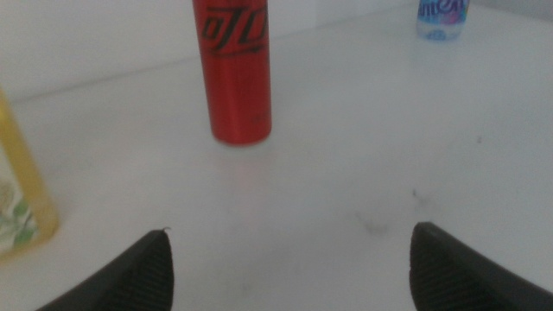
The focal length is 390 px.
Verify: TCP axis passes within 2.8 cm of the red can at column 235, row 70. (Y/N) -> N
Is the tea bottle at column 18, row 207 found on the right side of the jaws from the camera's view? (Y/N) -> N
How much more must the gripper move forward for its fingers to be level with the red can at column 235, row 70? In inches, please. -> 7.9 in
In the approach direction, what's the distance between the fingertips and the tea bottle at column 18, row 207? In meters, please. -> 0.120 m
